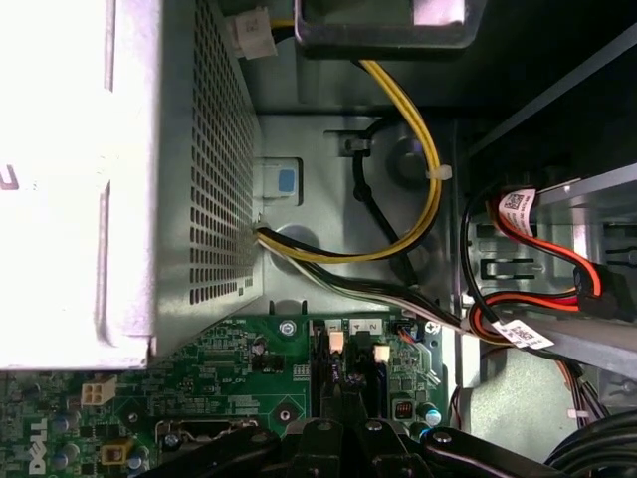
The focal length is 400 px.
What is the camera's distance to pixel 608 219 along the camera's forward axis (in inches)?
7.66

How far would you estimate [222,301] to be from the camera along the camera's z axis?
11.0 cm

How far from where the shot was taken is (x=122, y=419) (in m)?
0.194

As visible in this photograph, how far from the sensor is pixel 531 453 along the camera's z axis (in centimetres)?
21.5

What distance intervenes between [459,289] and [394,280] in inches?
1.36

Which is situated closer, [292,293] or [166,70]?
[166,70]

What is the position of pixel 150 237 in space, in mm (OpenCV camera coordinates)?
(-25, -1, 60)

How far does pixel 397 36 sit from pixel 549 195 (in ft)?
0.344

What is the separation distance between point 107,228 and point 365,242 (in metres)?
0.165

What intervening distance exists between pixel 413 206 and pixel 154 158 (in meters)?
0.174

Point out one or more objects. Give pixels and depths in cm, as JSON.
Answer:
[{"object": "white slot latches", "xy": [334, 341], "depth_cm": 19.5}, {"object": "perforated power supply", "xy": [188, 199], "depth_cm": 7.8}]

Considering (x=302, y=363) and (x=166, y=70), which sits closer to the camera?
(x=166, y=70)

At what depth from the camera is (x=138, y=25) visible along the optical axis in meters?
0.061

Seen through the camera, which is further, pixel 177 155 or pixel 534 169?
pixel 534 169

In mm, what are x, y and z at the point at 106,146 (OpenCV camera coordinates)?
(-32, -15, 60)

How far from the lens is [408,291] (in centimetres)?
19.9

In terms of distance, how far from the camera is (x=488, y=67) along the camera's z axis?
15.9cm

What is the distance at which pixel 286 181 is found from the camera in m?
0.214
